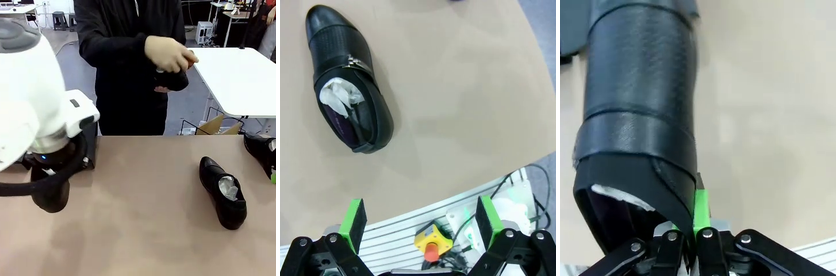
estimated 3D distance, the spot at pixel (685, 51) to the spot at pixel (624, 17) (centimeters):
4
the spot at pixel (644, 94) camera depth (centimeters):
11
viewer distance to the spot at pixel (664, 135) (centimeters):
11
